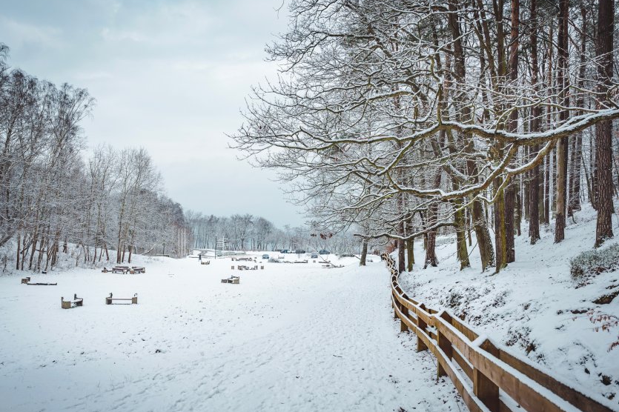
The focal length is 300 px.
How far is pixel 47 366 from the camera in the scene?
22.9ft

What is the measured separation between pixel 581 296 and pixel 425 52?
5932 mm

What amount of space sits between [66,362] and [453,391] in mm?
8529

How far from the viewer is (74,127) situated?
2556cm

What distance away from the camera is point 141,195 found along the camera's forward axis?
3639 cm

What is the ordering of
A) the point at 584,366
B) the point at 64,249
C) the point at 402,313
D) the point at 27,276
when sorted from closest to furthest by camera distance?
the point at 584,366, the point at 402,313, the point at 27,276, the point at 64,249

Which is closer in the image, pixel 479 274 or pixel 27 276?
pixel 479 274

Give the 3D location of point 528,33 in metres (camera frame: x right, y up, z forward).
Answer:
(6.64, 5.22, 9.21)

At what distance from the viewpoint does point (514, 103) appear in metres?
6.42

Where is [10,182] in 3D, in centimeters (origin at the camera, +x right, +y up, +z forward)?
(-2013, 157, 2042)

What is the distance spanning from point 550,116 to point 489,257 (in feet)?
27.9

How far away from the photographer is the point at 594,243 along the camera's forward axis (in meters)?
10.7

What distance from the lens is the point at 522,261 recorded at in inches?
433

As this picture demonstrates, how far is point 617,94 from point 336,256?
203 feet

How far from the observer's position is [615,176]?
71.4 feet

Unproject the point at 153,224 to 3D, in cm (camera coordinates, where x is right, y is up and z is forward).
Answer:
(-2126, -259, 4130)

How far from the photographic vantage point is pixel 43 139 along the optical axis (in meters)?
22.5

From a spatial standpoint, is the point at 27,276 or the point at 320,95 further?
the point at 27,276

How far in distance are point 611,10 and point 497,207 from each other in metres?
6.47

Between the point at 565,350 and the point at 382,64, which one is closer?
the point at 565,350

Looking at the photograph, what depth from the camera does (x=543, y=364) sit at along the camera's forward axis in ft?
14.1

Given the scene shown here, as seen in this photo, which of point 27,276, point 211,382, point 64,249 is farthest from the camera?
point 64,249

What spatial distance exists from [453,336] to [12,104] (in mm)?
29001
